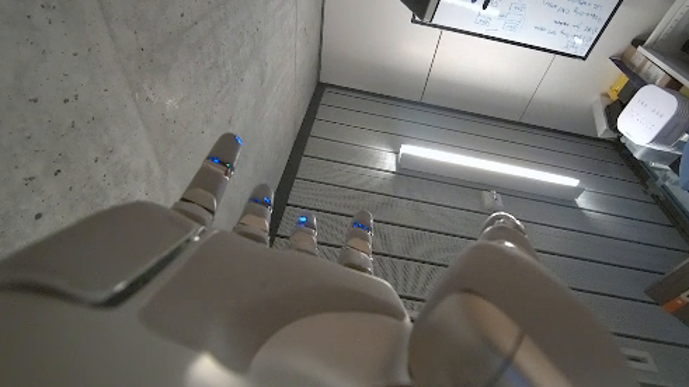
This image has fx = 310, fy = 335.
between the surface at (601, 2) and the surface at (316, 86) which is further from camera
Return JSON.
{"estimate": "surface at (316, 86)"}
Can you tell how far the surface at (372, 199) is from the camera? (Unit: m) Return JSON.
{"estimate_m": 1.83}
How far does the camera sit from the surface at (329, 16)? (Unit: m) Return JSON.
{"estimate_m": 2.22}
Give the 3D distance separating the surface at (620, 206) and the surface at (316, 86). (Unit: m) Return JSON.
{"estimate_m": 2.36}
